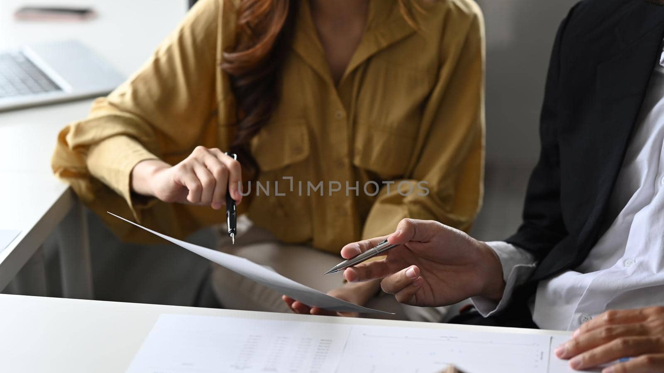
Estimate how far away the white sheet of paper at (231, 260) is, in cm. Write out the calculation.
Opposite edges: (108, 212), (385, 314)
Physical size ≈ 40.6 cm
Size in pixels = √((385 - 108)² + (314 - 212)²) = 295 px
Focal length ≈ 1460 px
Distance = focal length · physical size / size in pixels = 1460 · 40.6 / 295 = 200.9 cm
